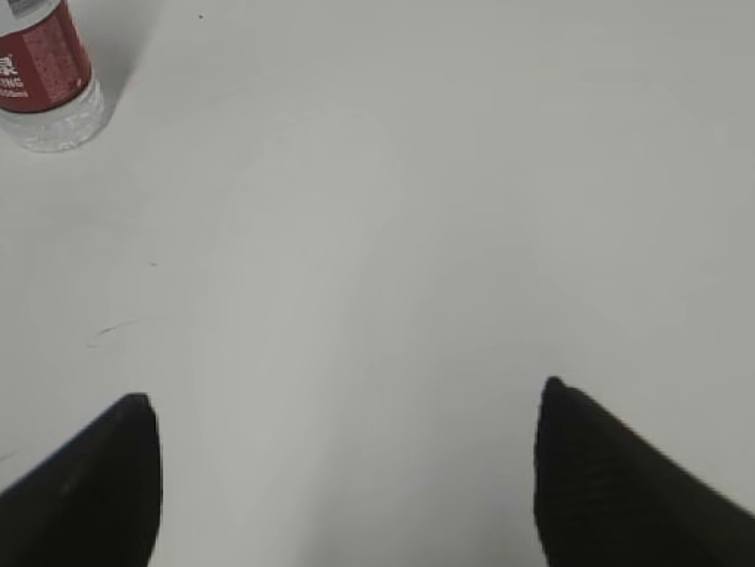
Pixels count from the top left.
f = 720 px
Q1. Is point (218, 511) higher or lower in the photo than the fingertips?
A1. lower

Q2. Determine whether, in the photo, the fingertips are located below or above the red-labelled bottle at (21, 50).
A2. below

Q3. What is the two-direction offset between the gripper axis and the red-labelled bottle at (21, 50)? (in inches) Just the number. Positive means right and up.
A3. (-6, 1)

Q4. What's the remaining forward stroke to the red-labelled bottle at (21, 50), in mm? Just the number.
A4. 301

